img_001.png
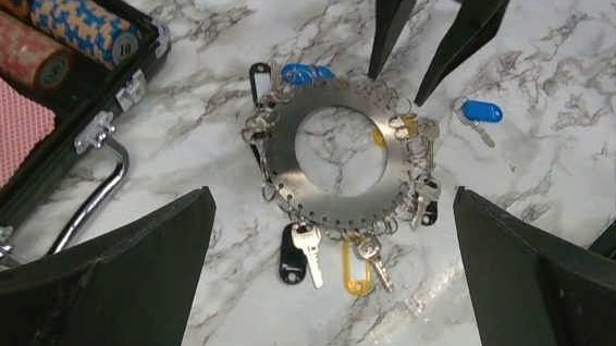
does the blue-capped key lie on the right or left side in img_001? Right.
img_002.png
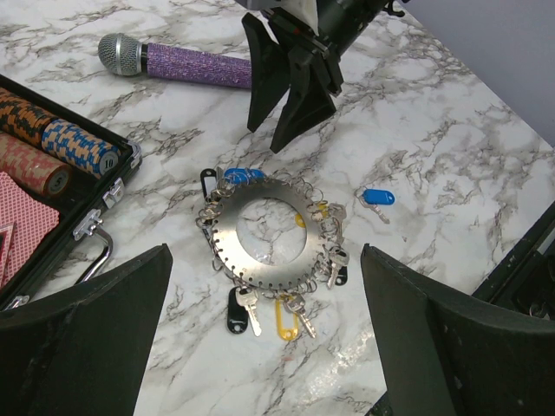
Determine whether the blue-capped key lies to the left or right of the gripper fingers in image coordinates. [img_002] Right.
